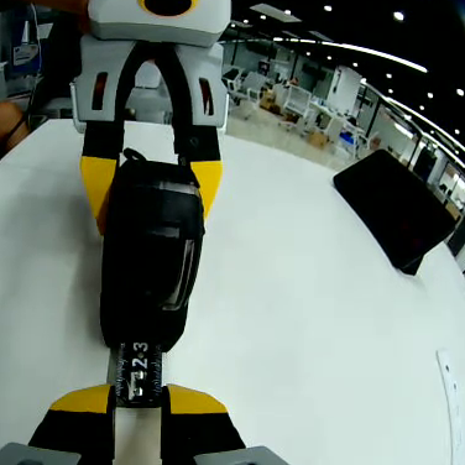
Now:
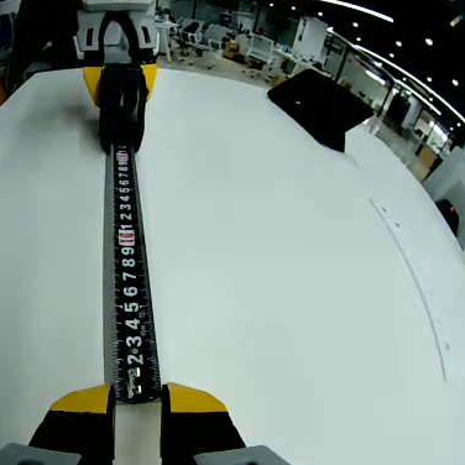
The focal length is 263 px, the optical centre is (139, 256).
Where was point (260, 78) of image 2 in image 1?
[295, 132]
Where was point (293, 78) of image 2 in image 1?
[362, 160]
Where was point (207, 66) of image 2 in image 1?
[244, 116]
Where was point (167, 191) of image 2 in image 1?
hidden
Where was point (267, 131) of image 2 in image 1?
[346, 268]
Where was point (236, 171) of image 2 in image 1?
[306, 384]
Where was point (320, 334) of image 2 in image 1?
out of view
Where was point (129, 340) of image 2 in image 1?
moved
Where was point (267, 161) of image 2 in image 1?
[347, 344]
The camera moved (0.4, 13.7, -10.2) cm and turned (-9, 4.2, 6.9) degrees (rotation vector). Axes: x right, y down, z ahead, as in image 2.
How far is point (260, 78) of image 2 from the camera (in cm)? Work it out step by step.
Same point in image 1: (295, 132)
Lens distortion: too large to triangulate
Estimated depth ≈ 301.8 cm
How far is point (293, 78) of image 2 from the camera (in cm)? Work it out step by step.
Same point in image 1: (362, 160)
Lens distortion: too large to triangulate
Estimated depth ≈ 42.1 cm
